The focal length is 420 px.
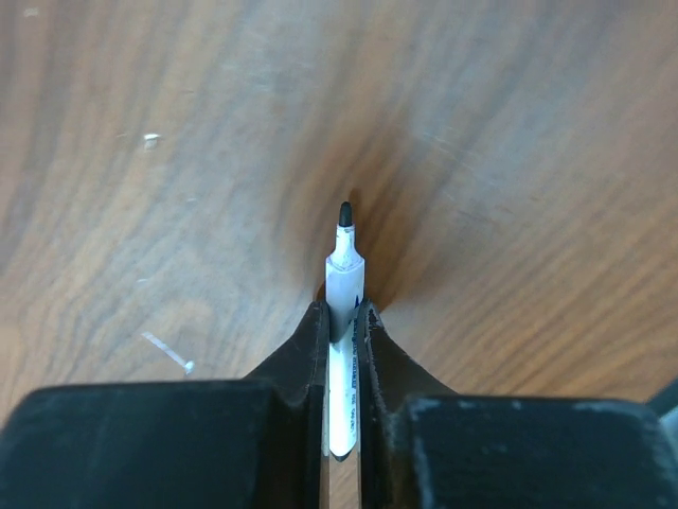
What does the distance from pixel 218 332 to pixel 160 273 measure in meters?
0.03

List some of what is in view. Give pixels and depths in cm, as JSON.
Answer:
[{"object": "pen", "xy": [344, 265], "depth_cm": 13.0}]

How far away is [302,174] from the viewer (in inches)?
5.04

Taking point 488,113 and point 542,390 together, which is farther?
point 542,390

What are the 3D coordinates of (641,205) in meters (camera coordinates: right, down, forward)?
(0.092, -0.017, 0.128)

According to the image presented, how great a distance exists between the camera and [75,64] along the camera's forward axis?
0.12 m

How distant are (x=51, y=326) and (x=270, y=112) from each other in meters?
0.12

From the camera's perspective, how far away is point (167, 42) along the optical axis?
112mm

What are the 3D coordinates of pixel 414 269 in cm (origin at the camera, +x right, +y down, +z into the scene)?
(2.3, 0.3, 14.2)

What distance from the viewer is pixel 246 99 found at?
0.388ft

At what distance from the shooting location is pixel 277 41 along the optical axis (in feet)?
0.36

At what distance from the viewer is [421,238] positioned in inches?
5.37

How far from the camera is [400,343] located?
0.16 m

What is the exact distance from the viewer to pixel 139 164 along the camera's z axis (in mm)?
128

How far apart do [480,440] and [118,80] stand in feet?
0.43

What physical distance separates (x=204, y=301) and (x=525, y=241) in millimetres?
113

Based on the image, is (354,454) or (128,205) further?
(354,454)

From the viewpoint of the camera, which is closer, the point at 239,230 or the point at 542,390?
the point at 239,230
